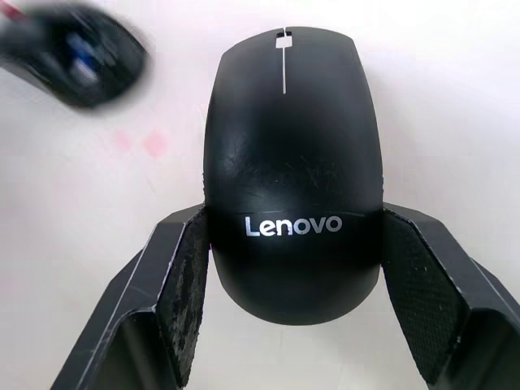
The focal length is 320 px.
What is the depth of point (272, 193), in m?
0.084
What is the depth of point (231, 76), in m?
0.106
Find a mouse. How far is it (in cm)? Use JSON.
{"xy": [293, 166], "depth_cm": 8.5}
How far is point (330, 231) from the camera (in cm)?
8.2
